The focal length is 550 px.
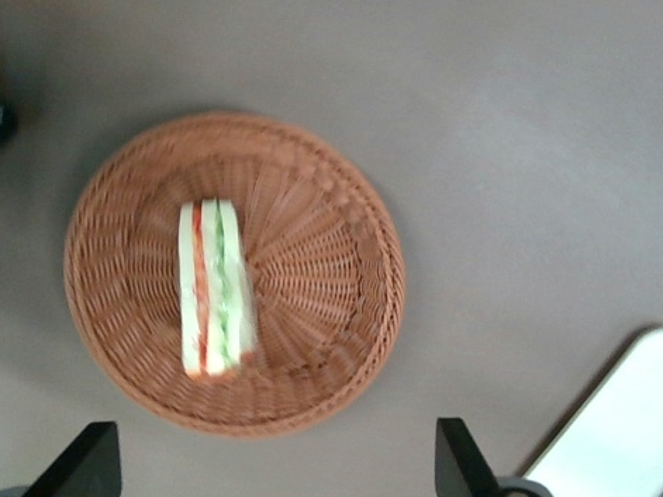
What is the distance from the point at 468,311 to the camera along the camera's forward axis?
532 millimetres

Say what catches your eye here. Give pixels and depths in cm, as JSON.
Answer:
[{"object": "cream tray", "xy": [639, 424], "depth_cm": 55.6}, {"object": "sandwich", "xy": [214, 286], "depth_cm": 44.5}, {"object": "reddish-brown wicker basket", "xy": [317, 324], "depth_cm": 52.5}]

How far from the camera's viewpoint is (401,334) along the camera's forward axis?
0.54 m

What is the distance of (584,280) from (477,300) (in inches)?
4.12

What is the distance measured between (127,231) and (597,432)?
1.679 feet

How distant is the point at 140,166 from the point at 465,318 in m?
0.33

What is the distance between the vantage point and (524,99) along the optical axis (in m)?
0.48

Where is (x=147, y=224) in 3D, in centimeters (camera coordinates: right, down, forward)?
(-16.8, -2.2, 50.3)

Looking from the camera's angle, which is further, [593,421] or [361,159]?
[593,421]

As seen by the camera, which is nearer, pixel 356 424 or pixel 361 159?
pixel 361 159

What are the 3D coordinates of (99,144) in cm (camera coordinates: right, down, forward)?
(-20.9, -9.4, 49.8)

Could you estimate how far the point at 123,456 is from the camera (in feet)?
1.92

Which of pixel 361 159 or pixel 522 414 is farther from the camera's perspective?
pixel 522 414

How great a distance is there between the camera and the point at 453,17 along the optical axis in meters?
0.46

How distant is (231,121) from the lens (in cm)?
43.6

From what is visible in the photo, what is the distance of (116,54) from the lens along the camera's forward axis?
477mm

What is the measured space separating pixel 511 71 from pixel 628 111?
11.3cm

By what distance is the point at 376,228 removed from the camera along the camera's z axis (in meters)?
0.45
